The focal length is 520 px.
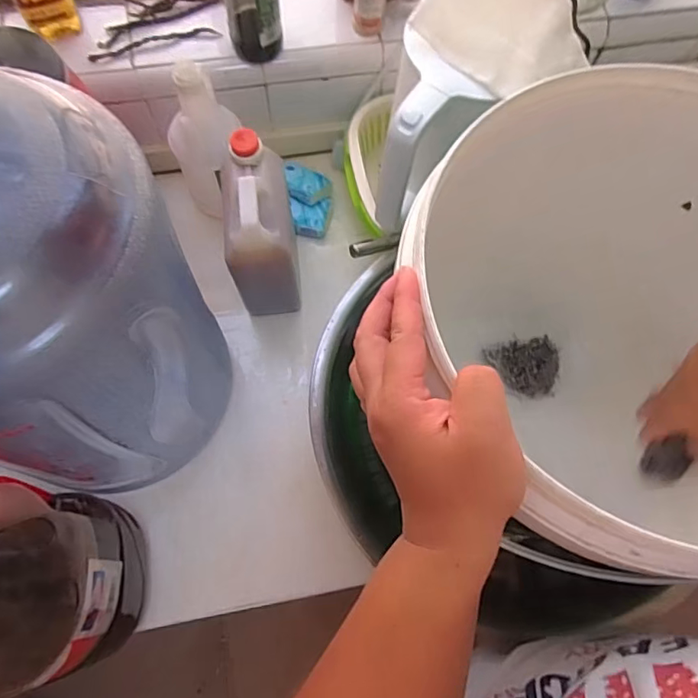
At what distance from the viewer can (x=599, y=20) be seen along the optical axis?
69.2 centimetres

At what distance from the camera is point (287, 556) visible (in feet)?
1.92

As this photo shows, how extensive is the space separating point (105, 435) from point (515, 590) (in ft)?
1.61

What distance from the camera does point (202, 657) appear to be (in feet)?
4.00

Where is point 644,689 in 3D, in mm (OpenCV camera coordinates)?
(129, 149, 229)

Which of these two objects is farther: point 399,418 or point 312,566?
point 312,566

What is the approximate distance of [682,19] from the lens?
709 mm

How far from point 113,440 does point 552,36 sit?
1.760 ft

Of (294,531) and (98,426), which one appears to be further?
(294,531)

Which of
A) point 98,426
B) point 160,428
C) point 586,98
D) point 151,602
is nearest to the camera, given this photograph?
point 586,98

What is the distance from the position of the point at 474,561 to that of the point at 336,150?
627 millimetres

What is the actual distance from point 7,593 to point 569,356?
0.58 m

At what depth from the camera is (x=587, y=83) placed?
346 millimetres

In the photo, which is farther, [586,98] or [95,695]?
[95,695]

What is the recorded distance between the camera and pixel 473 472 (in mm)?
238

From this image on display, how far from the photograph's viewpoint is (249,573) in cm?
57.4

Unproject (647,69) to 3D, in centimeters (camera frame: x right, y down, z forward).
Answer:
(19.2, -18.0, 33.8)

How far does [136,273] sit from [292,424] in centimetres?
34.0

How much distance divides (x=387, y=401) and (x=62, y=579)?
0.29m

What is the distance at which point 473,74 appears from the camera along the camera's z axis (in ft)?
1.57

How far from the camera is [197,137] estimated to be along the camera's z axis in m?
0.58

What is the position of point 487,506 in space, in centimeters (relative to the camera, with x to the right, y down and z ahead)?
(6.5, 7.3, 24.4)

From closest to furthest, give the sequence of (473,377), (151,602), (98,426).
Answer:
(473,377), (98,426), (151,602)
